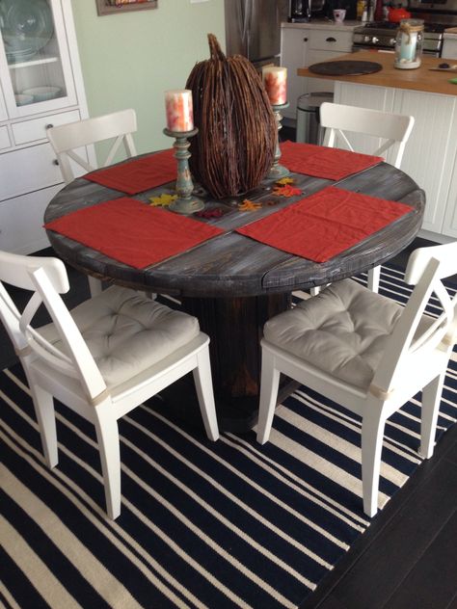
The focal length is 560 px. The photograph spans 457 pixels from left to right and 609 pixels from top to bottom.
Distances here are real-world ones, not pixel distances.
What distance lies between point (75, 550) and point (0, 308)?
71 centimetres

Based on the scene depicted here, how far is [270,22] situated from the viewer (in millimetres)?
4734

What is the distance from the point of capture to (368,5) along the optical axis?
4633 millimetres

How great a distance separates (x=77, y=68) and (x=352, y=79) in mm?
1422

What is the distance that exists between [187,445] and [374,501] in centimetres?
64

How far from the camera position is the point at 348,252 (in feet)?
4.63

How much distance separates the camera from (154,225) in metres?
1.59

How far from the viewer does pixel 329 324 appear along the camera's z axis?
5.45 ft

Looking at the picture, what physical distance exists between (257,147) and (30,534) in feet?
4.24

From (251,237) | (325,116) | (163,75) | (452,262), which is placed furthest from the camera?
(163,75)

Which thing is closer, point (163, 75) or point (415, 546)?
point (415, 546)

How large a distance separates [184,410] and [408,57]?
7.45 feet

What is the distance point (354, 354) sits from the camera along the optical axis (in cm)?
155

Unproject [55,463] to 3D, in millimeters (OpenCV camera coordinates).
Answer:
(-567, 523, 1841)

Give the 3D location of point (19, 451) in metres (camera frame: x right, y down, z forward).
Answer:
(-0.71, 0.50, 1.91)

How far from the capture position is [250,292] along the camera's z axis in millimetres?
1354

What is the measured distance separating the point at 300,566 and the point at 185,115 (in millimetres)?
1242

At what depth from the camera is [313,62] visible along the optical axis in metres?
4.75

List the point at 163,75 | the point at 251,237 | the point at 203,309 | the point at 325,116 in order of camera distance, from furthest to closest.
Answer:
the point at 163,75
the point at 325,116
the point at 203,309
the point at 251,237

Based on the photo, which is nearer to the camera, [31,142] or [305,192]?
[305,192]

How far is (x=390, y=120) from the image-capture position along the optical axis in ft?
7.15

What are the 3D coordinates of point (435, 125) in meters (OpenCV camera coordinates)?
(1.04, -0.90, 2.83)

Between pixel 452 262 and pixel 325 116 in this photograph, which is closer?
pixel 452 262
